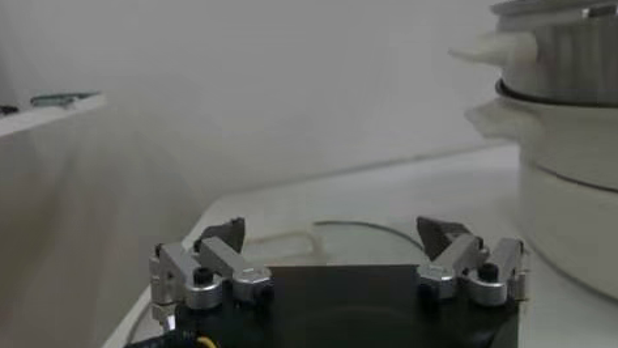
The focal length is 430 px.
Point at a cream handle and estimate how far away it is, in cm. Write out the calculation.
Pixel: (502, 49)
Endpoints: (448, 50), (537, 50)
Span in the image = 537 - 448 = 89 px
True span ≈ 6.4 cm
Depth = focal length * true span / span in the image = 430 * 6.4 / 89 = 30.9 cm
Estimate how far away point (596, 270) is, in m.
0.286
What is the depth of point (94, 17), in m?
0.707
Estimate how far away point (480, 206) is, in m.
0.490
